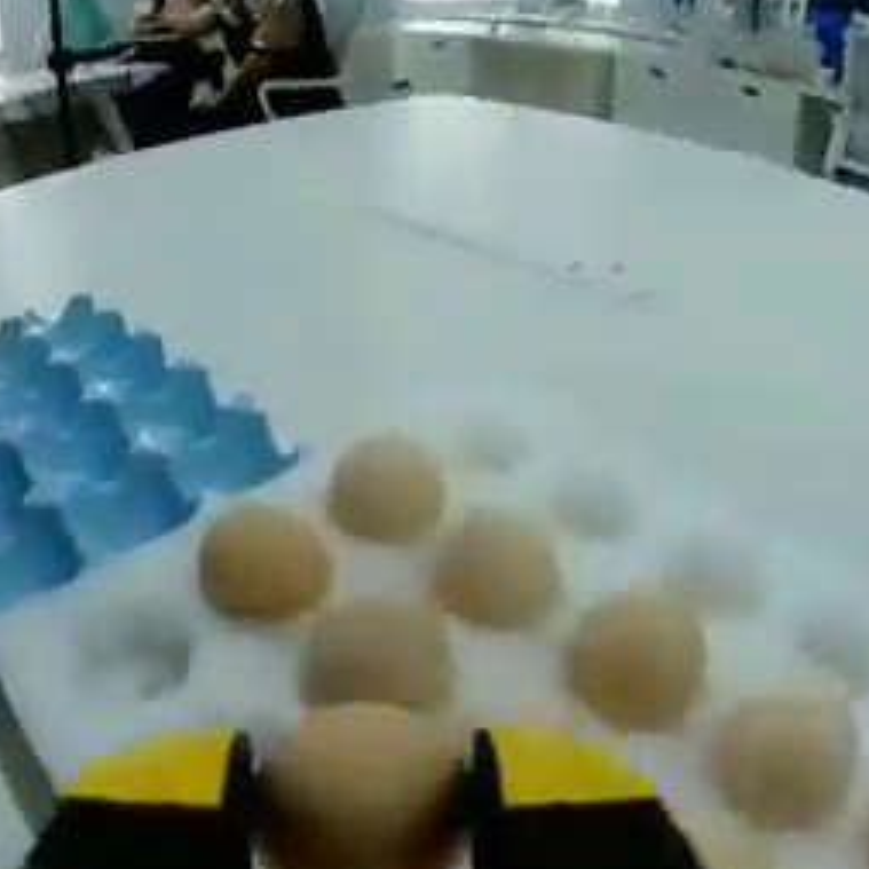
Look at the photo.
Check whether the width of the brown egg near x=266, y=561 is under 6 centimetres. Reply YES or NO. YES
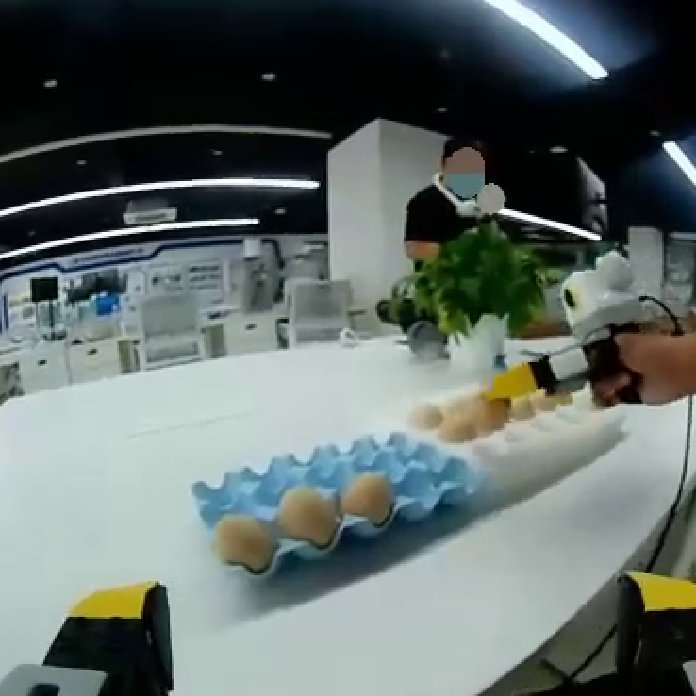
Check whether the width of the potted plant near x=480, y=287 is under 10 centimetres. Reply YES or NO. NO
